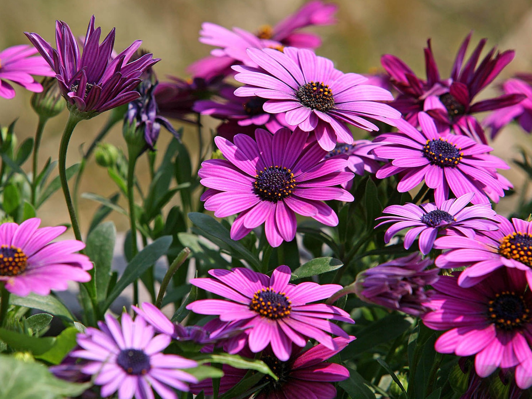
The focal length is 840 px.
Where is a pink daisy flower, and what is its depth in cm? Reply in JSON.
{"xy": [314, 93], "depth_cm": 33.6}
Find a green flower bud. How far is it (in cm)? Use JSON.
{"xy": [48, 99], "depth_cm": 37.9}
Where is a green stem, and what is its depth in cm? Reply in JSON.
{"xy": [63, 172], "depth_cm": 31.3}
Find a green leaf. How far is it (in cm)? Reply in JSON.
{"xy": [236, 363], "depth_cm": 27.0}
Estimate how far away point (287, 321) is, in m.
0.283
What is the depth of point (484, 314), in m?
0.284
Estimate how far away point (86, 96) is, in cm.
30.3
